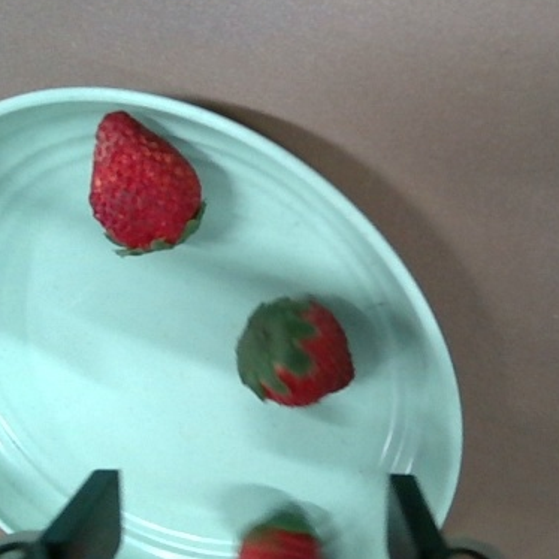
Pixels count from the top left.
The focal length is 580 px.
Suppose a robot drags the strawberry at pixel 147,202 a little to the left. Relative to the image, is that away from the centre or toward the centre?

away from the centre

If air were blown at the strawberry at pixel 147,202 from the outside inward toward the photo's middle, which way would the strawberry at pixel 147,202 be pushed, right or left?

right

Which side of the photo is the mint-green plate at pixel 51,357 on, left or right?

left

